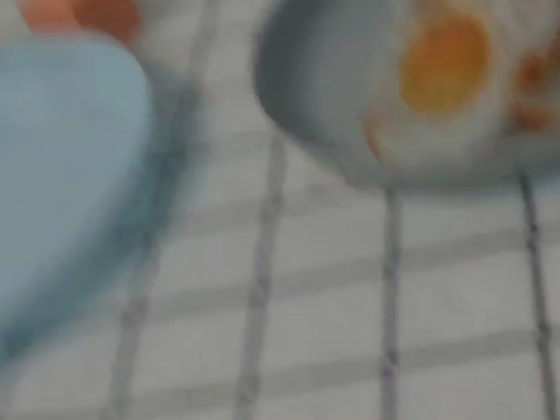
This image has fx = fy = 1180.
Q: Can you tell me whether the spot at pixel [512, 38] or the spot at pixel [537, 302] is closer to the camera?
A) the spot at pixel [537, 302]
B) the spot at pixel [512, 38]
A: A)
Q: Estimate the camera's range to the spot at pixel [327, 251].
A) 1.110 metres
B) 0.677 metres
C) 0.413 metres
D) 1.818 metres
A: C)
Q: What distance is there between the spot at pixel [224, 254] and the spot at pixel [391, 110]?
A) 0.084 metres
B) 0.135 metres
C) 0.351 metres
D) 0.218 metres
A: A)
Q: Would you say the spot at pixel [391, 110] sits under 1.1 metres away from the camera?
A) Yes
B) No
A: A)
